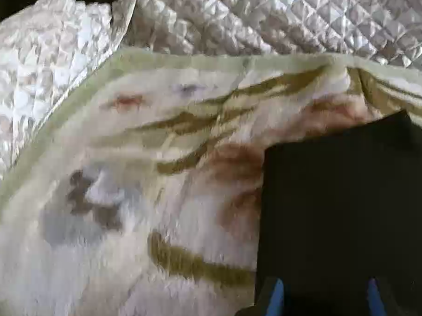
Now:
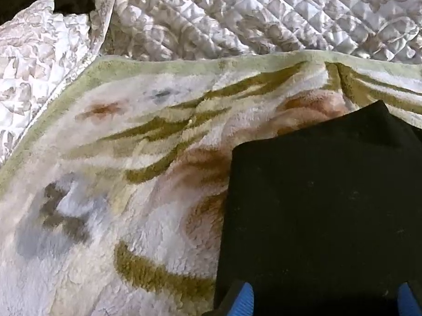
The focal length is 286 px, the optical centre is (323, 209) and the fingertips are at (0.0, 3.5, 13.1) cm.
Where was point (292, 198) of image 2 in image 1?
[327, 199]
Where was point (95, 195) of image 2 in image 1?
[126, 185]
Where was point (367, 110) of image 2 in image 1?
[392, 119]
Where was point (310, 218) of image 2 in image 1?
[345, 217]
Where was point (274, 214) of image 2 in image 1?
[312, 212]
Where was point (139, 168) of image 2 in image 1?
[169, 161]
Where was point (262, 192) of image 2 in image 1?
[299, 191]
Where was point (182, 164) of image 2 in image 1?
[213, 159]
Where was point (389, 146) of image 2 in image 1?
[413, 154]
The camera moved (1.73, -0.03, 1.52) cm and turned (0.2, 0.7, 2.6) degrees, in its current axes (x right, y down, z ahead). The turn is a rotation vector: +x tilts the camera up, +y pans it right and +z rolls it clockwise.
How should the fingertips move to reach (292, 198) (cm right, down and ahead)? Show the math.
Same point in image 1: (327, 199)
Lens distortion: small
Corrected for the turn = (327, 199) rotated by (-0.2, -0.7, -2.6) degrees = (323, 200)
Shift in x = 323 - 292 = 31 px
Pixels from centre = 323 - 323 = 0 px
Depth = (focal length * move right - pixels from centre * move ahead) / shift = (286 * 1.73 - 0 * 1.52) / 31 = (494.78 - 0) / 31 = 494.78 / 31 = 16.0 cm
Right of the camera = (x - centre x) * depth / focal length = (292 - 323) * 16.0 / 286 = -1.7 cm
Down from the camera = (y - centre y) * depth / focal length = (198 - 209) * 16.0 / 286 = -0.6 cm
Offset = (right, down, depth) - fingertips = (-1.7, -0.6, 16.0) - (0.0, 3.5, 13.1) = (-1.7, -4.1, 2.9) cm
If I closed now, would that point be between the fingertips? no
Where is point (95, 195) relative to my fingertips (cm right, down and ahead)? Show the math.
Same point in image 1: (126, 185)
Lens distortion: too large to triangulate
Estimated depth ~ 16.4 cm
Right of the camera ~ -17.1 cm
Down from the camera ~ -1.0 cm
Offset = (right, down, depth) - fingertips = (-17.1, -1.0, 16.4) - (0.0, 3.5, 13.1) = (-17.1, -4.5, 3.3) cm
If I closed now, would that point be between the fingertips? no
